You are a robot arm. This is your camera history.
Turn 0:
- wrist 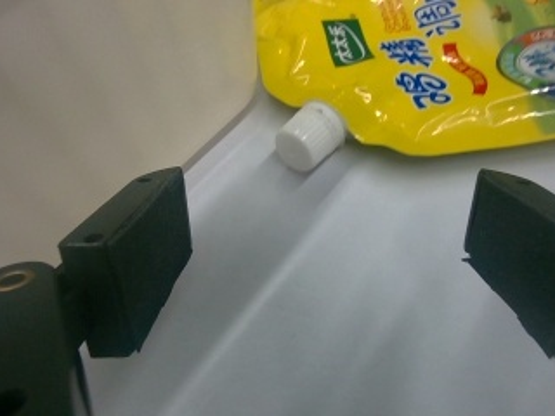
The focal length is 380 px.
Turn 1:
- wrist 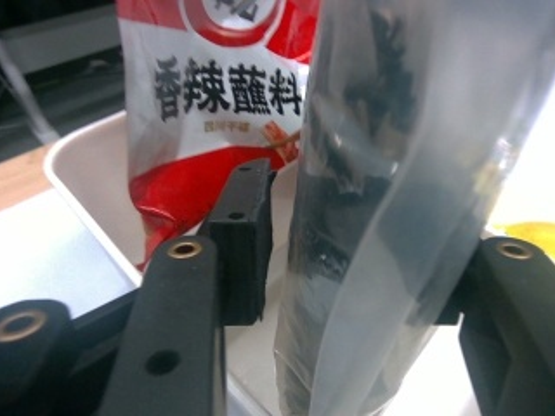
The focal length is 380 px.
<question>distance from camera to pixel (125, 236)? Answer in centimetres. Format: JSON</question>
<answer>{"estimate_cm": 19.8}</answer>
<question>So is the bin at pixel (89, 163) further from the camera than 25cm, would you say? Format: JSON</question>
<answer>{"estimate": false}</answer>
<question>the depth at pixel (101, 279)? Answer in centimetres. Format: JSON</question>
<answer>{"estimate_cm": 23.9}</answer>
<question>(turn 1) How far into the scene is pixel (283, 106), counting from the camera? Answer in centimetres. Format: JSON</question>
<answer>{"estimate_cm": 22.6}</answer>
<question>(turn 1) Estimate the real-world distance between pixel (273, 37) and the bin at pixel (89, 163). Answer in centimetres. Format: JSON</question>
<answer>{"estimate_cm": 12.1}</answer>
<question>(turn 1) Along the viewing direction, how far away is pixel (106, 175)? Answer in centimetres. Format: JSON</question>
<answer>{"estimate_cm": 19.5}</answer>
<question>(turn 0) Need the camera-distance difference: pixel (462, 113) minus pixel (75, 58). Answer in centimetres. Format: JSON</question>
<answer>{"estimate_cm": 5.4}</answer>
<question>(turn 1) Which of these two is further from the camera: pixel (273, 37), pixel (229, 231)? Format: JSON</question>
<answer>{"estimate": "pixel (273, 37)"}</answer>
